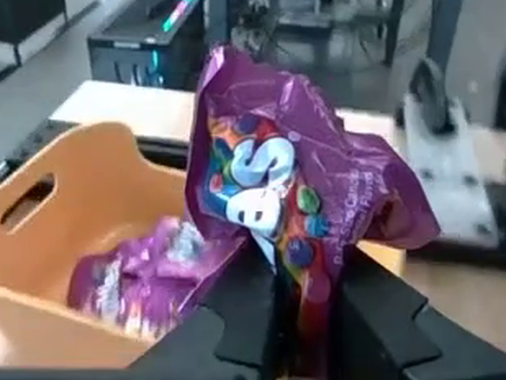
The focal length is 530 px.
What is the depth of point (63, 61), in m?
2.685
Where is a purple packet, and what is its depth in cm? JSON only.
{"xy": [302, 184], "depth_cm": 9.0}
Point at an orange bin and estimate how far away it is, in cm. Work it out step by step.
Position in the image: (87, 197)
Endpoints: (4, 331), (173, 169)
Span in the image = √((173 - 4)² + (331 - 169)²) = 234 px
True span ≈ 13.9 cm
Distance from the camera = focal length · true span / span in the image = 530 · 13.9 / 234 = 31.5 cm
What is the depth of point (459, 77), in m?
2.576
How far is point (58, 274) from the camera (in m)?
0.324
